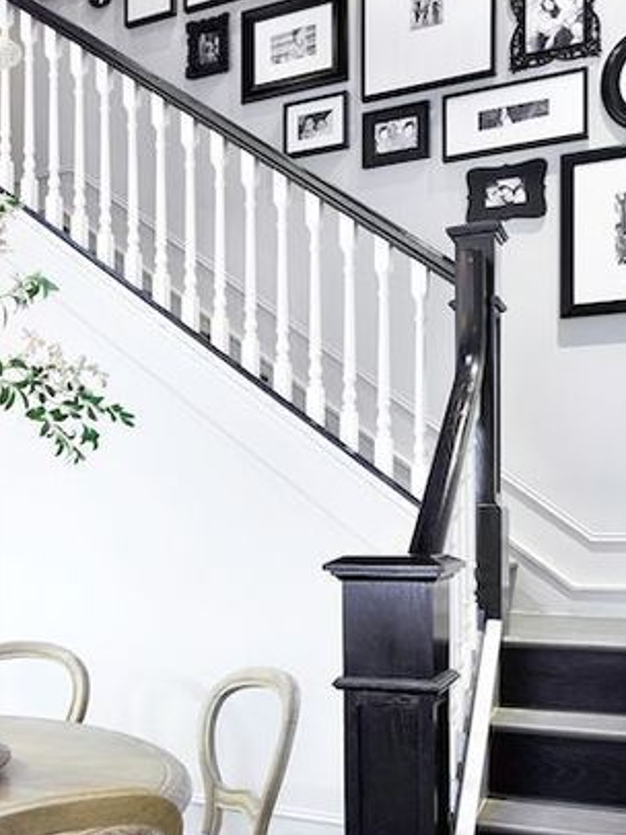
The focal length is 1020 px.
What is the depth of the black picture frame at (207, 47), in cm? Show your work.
Endpoints: (207, 17), (207, 78)
Actual span ~ 27.4 cm
Span in the image = 78 - 17 = 61 px
Distance = focal length * actual span / span in the image = 1020 * 27.4 / 61 = 458.2 cm
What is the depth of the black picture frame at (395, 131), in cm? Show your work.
Endpoints: (428, 101), (364, 169)
Actual span ~ 37.8 cm
Span in the image = sqrt((428 - 364)**2 + (169 - 101)**2) = 93 px
Distance = focal length * actual span / span in the image = 1020 * 37.8 / 93 = 414.6 cm
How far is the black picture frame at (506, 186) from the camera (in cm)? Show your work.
Endpoints: (466, 190), (546, 190)
Actual span ~ 30.1 cm
Span in the image = 546 - 466 = 80 px
Distance = focal length * actual span / span in the image = 1020 * 30.1 / 80 = 383.8 cm
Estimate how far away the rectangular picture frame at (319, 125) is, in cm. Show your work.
Endpoints: (316, 95), (316, 155)
Actual span ~ 25.5 cm
Span in the image = 155 - 95 = 60 px
Distance = focal length * actual span / span in the image = 1020 * 25.5 / 60 = 433.5 cm
